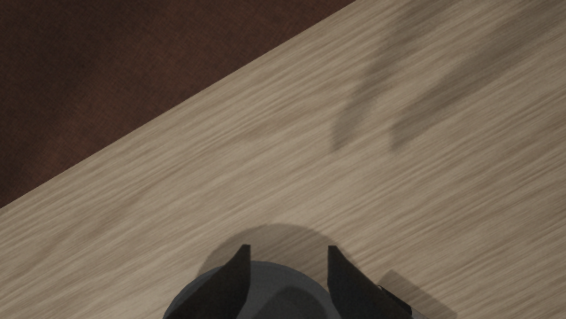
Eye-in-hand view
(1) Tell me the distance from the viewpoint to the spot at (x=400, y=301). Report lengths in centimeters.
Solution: The spot at (x=400, y=301) sits about 19.7 centimeters away.
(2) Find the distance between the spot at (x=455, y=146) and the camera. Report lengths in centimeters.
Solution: Somewhere near 20.4 centimeters.
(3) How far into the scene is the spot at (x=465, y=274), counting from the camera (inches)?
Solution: Around 8.2 inches.
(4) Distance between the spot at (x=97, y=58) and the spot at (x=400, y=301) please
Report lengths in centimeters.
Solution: I get 30.9 centimeters.
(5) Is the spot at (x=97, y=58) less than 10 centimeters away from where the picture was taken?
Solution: No.
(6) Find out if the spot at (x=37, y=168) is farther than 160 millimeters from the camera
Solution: Yes.
